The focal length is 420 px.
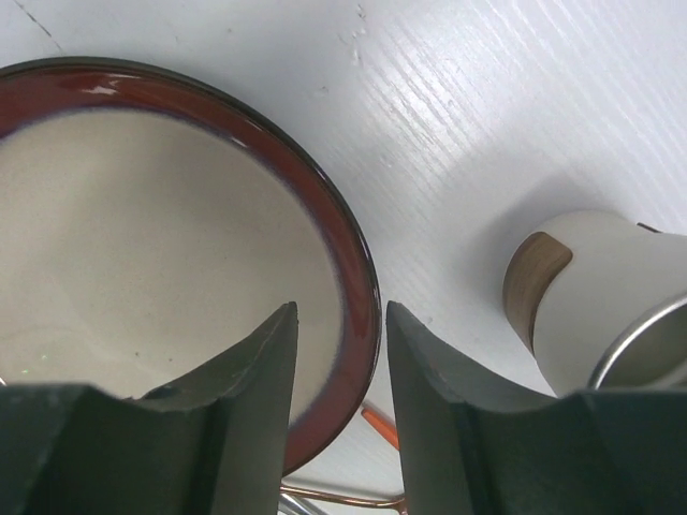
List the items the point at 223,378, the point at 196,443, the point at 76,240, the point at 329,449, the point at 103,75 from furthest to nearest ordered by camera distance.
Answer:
the point at 329,449, the point at 76,240, the point at 103,75, the point at 223,378, the point at 196,443

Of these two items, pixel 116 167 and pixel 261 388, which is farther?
pixel 116 167

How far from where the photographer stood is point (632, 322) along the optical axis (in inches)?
4.25

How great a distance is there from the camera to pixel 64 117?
0.509ft

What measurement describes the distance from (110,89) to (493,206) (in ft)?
0.506

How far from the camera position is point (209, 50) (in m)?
0.150

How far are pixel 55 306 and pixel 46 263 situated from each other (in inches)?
0.80

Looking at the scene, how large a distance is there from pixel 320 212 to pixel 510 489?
0.430 feet

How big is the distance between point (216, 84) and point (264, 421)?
12.3cm

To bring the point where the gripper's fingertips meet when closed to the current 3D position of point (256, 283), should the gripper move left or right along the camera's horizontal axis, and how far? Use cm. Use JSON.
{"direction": "left", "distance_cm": 3.6}

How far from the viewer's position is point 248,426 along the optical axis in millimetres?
75

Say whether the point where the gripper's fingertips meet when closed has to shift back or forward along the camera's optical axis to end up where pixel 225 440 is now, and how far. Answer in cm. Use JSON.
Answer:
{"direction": "back", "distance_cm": 8.8}

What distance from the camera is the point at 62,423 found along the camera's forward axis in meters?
0.032

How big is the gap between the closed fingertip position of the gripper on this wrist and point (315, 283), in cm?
3.2

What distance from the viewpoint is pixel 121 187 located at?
0.542 feet

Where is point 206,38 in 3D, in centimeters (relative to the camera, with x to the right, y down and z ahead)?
(-4.9, -8.1, 14.9)

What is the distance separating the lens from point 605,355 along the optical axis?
0.363ft

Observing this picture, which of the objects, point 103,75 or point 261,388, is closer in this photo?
point 261,388

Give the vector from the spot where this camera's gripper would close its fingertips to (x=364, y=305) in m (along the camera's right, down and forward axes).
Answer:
(0.010, 0.001, 0.033)

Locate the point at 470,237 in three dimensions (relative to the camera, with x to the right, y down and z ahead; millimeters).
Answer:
(55, -11, 181)

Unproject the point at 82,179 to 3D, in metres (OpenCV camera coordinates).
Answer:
(-0.104, -0.033, 0.164)

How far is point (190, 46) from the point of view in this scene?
0.150 meters

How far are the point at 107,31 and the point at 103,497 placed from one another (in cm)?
16.4

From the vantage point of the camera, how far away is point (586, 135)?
16.5 cm

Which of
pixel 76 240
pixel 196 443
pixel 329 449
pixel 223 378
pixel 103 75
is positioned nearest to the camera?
pixel 196 443

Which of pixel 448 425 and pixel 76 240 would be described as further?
pixel 76 240
